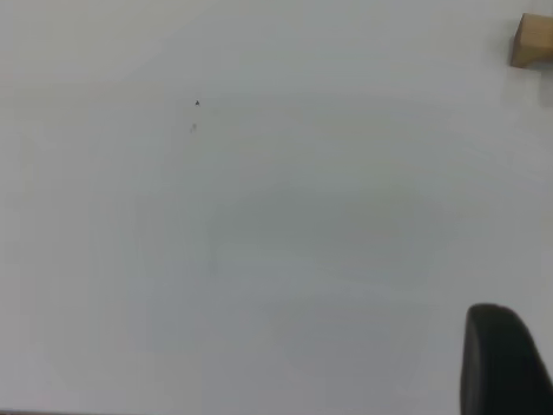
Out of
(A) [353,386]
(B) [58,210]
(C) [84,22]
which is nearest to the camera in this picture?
(A) [353,386]

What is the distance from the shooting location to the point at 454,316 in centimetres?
46.3

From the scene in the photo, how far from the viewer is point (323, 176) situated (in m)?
0.510

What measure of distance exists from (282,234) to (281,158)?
5.9cm

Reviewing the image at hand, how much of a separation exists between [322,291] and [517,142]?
0.182 metres

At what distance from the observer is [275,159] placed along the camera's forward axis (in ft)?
1.698

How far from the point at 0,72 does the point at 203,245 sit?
0.705ft

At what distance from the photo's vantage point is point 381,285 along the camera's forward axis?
474mm

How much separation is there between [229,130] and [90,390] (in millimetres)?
200

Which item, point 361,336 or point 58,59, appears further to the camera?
point 58,59

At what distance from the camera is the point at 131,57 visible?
0.562 metres

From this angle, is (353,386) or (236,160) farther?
(236,160)

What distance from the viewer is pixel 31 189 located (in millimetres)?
518

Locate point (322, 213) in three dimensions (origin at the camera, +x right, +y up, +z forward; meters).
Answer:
(0.032, -0.005, 0.498)

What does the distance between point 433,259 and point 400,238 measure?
0.086 feet

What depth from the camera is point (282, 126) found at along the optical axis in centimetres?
52.9

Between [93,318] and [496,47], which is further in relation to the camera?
[496,47]

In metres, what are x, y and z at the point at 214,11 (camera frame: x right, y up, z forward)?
(-0.049, 0.156, 0.577)

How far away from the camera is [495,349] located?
105 millimetres

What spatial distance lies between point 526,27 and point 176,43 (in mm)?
265

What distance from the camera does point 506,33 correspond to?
0.554 meters

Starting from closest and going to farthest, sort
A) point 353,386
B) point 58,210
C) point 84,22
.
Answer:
1. point 353,386
2. point 58,210
3. point 84,22

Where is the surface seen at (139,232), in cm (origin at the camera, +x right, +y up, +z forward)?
(-9.2, -1.7, 49.9)
